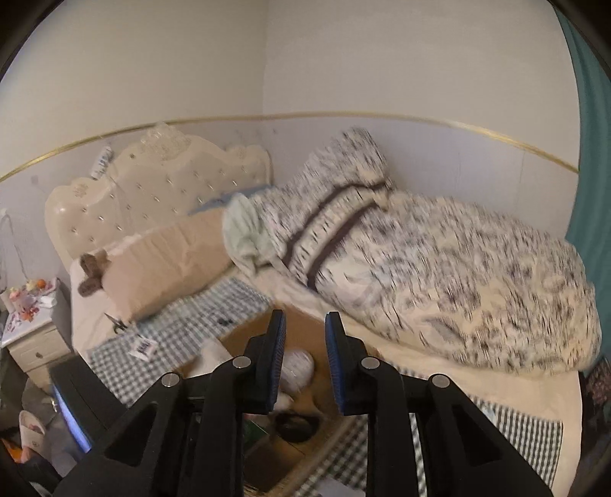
**Determine whether pixel x=259, y=310 is positioned farther from the camera than pixel x=422, y=187.
Options: No | Yes**
No

**Pixel x=352, y=146 — depth?
Options: 35 inches | 63 inches | 116 inches**
35 inches

**Pixel x=214, y=146 closer than pixel x=177, y=157?
Options: Yes | No**
No

**What is the distance between the camera and pixel x=197, y=132?
Options: 77 inches | 32 inches | 49 inches**
49 inches

**what is distance of pixel x=267, y=196 to the camera
Options: 151 inches | 89 inches | 53 inches | 31 inches**
31 inches

**Judging from the image, how far is pixel x=197, y=132 from pixel x=259, y=310?
Options: 35 inches | 50 inches | 24 inches**
50 inches

